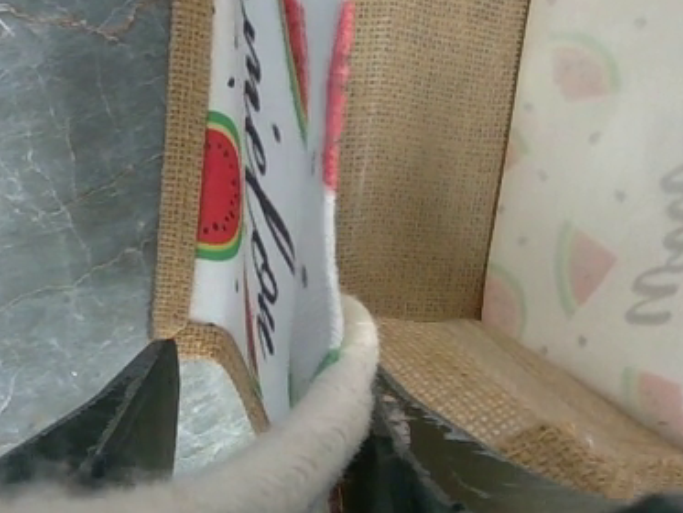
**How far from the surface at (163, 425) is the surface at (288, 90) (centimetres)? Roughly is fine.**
6 centimetres

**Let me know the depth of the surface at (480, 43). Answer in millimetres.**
256 millimetres

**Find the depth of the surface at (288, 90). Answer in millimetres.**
117 millimetres

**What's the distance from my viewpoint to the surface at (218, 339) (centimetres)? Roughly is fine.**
24 centimetres

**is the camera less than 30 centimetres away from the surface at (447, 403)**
Yes

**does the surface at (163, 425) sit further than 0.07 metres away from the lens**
Yes

